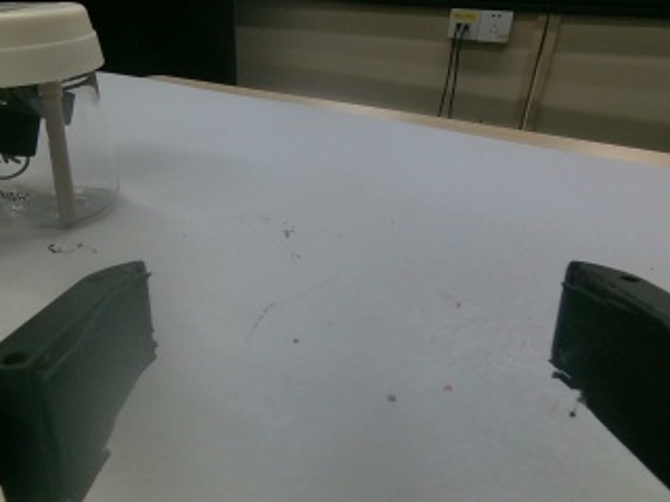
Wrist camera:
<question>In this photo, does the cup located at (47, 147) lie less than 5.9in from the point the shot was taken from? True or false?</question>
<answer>false</answer>
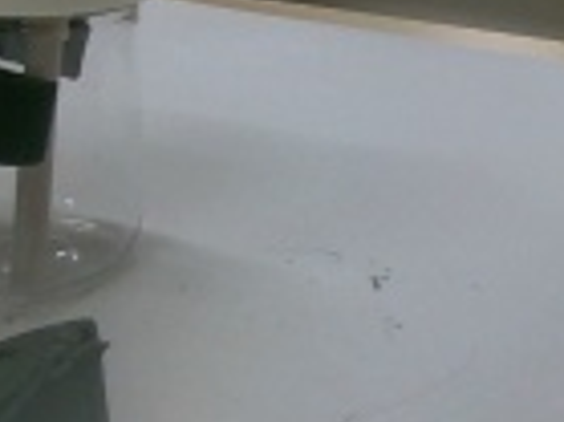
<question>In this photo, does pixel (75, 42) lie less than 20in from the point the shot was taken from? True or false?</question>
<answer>true</answer>
